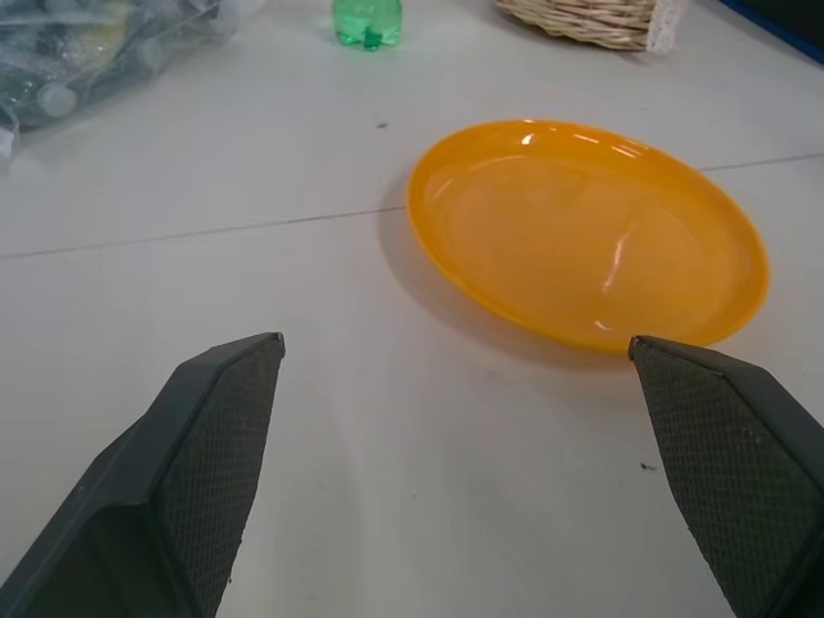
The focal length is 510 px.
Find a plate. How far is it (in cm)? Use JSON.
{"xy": [585, 232], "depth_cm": 29.2}
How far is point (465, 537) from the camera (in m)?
0.178
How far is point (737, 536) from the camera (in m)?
0.070
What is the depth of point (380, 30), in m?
0.445
